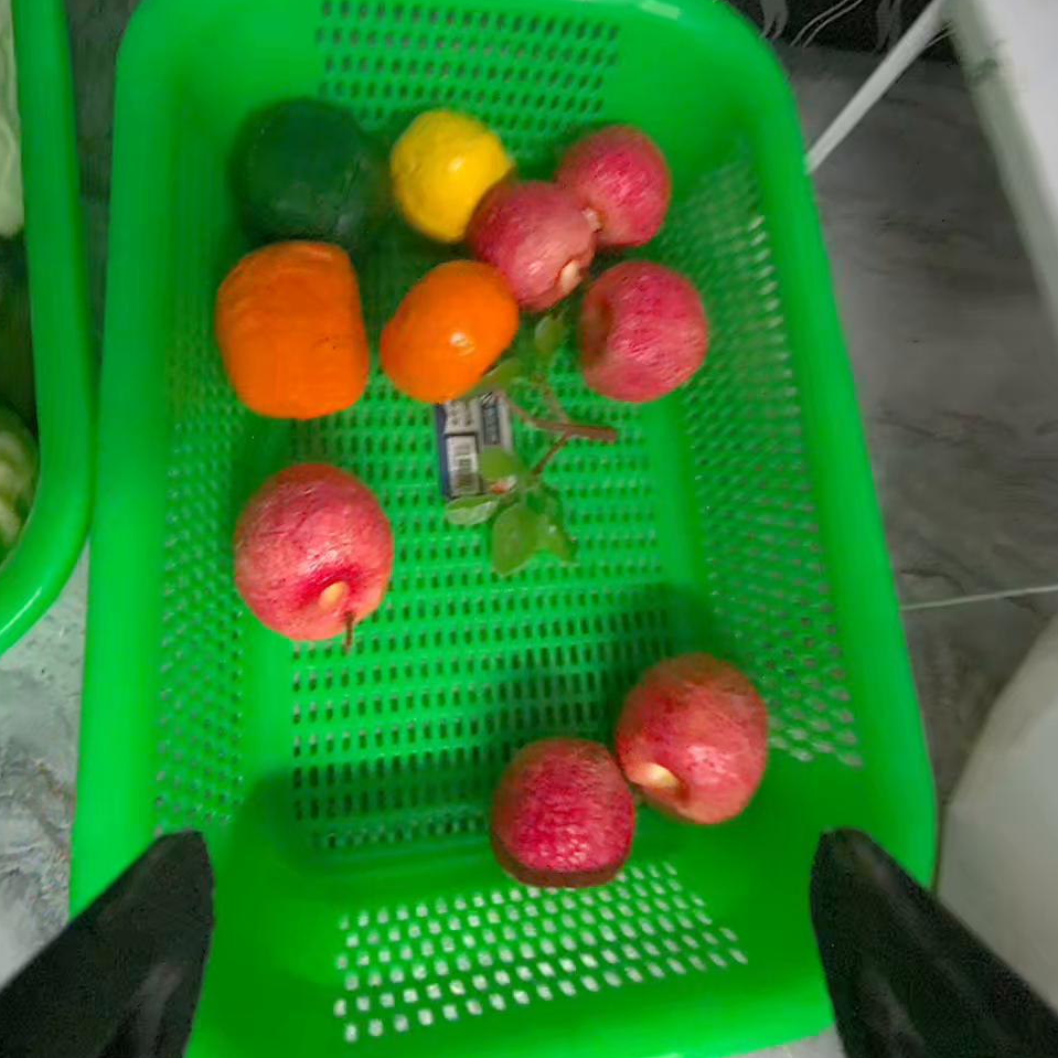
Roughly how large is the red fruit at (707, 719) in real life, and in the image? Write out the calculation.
Real span: about 5.9 cm
Edge pixels: (652, 802), (740, 671)
Span in the image = sqrt((740 - 652)^2 + (802 - 671)^2) = 158 px
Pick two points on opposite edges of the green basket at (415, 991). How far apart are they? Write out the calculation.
Real span: about 26.6 cm
Edge pixels: (93, 579), (860, 429)
Span in the image = sqrt((860 - 93)^2 + (579 - 429)^2) = 782 px
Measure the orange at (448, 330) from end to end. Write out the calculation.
Real span: about 6.1 cm
Edge pixels: (399, 389), (498, 272)
Span in the image = sqrt((498 - 399)^2 + (389 - 272)^2) = 153 px
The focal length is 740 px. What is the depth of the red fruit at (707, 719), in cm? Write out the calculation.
Distance from the camera = focal length * real span / span in the image = 740 * 5.9 / 158 = 27.6 cm
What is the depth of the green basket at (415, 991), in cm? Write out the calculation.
Distance from the camera = focal length * real span / span in the image = 740 * 26.6 / 782 = 25.2 cm
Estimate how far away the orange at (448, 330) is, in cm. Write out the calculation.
Distance from the camera = focal length * real span / span in the image = 740 * 6.1 / 153 = 29.5 cm
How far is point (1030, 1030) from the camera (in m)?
0.068
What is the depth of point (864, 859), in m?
0.084
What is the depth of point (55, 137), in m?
0.246
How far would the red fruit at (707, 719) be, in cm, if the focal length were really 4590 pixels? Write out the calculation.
Distance from the camera = focal length * real span / span in the image = 4590 * 5.9 / 158 = 171.4 cm
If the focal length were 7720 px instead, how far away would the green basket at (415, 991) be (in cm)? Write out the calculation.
Distance from the camera = focal length * real span / span in the image = 7720 * 26.6 / 782 = 262.6 cm
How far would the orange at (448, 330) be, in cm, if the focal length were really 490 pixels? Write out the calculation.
Distance from the camera = focal length * real span / span in the image = 490 * 6.1 / 153 = 19.5 cm
